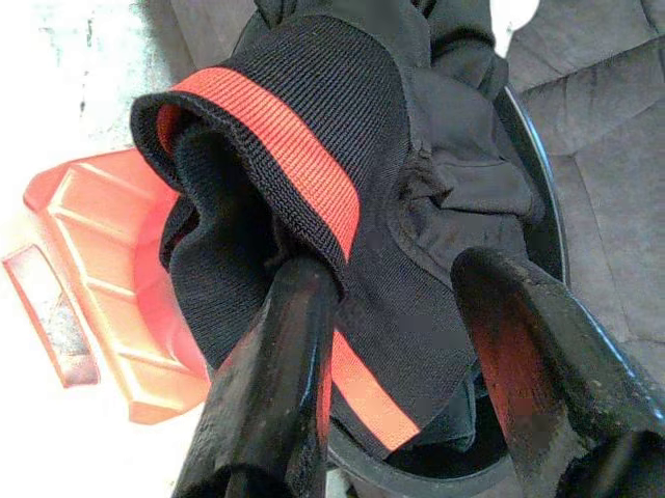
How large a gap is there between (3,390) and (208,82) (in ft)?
2.84

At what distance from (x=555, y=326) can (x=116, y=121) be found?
95.7cm

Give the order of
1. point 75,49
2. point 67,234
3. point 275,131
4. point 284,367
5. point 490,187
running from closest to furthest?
point 284,367 < point 275,131 < point 490,187 < point 67,234 < point 75,49

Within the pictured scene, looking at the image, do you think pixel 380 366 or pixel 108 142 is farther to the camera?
pixel 108 142

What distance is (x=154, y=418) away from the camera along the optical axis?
0.42 m

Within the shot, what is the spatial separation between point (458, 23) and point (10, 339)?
0.85m

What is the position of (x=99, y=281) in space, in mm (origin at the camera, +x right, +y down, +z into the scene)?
(-225, 36, 401)

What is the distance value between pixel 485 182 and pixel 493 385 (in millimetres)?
158

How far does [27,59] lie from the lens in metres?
0.78

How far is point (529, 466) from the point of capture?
0.07m

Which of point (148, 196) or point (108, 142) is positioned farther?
point (108, 142)

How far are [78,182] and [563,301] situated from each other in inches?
17.53

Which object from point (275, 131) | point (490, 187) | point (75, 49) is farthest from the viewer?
point (75, 49)

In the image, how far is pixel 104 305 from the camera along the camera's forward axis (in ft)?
1.31

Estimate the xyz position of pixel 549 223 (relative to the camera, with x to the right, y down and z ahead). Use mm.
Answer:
(183, -18, 359)

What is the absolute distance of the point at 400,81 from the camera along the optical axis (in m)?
0.16

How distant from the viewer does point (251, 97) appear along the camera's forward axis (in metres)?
0.09

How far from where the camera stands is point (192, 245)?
104mm

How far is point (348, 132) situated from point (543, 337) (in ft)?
0.24

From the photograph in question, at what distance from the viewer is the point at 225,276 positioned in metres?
0.11

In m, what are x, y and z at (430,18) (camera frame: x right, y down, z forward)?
(0.053, -0.125, 0.232)

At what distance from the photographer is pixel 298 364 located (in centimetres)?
6.4

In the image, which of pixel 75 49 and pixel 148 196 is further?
pixel 75 49
